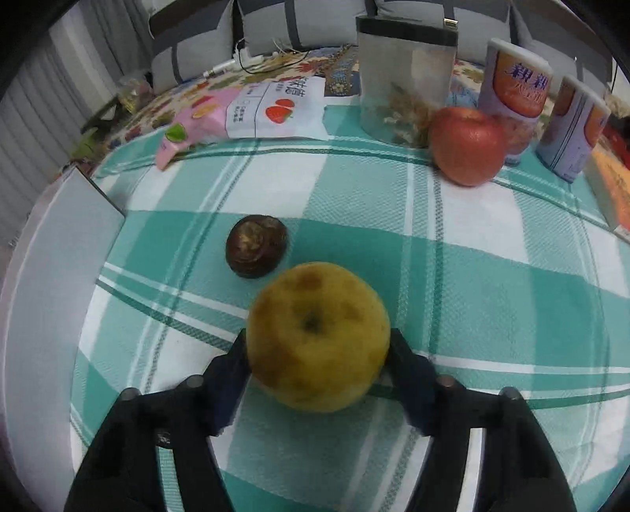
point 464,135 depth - 123 mm
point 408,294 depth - 131 mm
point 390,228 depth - 151 mm
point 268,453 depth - 103 mm
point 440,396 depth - 67 mm
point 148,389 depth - 127 mm
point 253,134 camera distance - 208 mm
